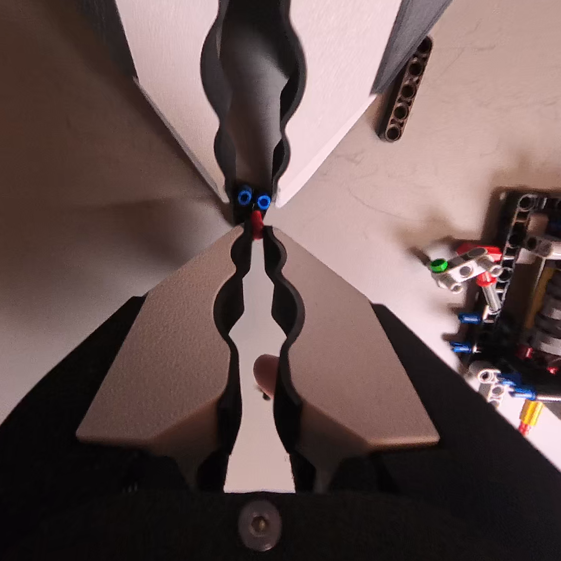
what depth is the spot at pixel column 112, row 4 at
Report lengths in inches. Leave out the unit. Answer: 3.2
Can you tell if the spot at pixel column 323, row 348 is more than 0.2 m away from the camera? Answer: No.
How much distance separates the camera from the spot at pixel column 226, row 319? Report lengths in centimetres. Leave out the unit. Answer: 9.7
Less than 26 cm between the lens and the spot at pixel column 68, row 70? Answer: Yes.
